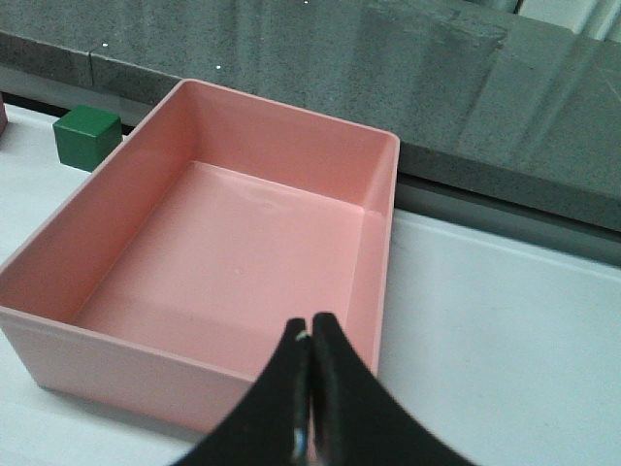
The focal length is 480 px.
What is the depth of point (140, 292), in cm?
41.5
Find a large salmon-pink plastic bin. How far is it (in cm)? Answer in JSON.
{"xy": [238, 217], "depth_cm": 50.9}
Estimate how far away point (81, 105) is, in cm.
52.7
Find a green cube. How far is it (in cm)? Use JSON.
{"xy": [87, 133], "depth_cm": 49.5}
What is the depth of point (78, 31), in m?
0.55
